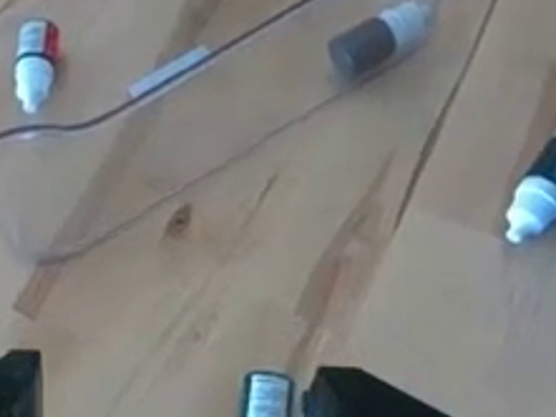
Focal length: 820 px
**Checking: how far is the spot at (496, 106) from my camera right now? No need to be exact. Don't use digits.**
Thirty-eight centimetres.

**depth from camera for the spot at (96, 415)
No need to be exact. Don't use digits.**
Thirty-one centimetres.

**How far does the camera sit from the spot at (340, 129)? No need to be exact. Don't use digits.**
Thirty-eight centimetres.

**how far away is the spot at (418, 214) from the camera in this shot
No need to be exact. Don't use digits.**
Thirty-six centimetres.

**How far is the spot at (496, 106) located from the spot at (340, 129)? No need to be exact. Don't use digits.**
Seven centimetres.

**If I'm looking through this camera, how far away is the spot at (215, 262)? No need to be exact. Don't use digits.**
Thirty-four centimetres.

